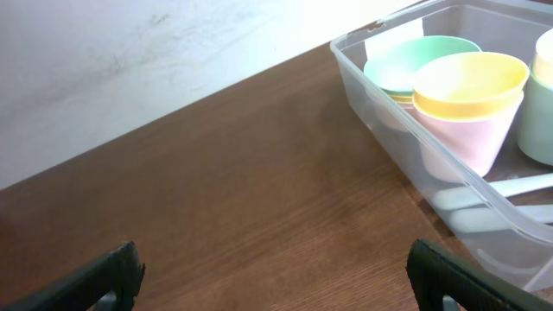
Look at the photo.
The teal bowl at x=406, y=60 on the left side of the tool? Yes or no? No.
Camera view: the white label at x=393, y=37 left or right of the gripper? Easy: right.
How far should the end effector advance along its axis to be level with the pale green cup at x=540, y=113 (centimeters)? Around 14.4 centimeters forward.
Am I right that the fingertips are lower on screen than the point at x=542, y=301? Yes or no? No.
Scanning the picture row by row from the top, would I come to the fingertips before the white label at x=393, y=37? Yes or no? No.
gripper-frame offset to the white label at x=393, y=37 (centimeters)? In the end effector's own frame, reaching the white label at x=393, y=37 takes a move of 15.3 centimeters to the right, 5.1 centimeters up and 33.1 centimeters forward.
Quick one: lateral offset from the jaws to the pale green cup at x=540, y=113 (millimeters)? 210 millimeters to the right to line up with the pale green cup at x=540, y=113.
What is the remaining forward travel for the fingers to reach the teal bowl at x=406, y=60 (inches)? Roughly 12.2 inches ahead of the tips.
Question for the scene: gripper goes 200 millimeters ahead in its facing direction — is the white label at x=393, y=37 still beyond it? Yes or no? Yes.
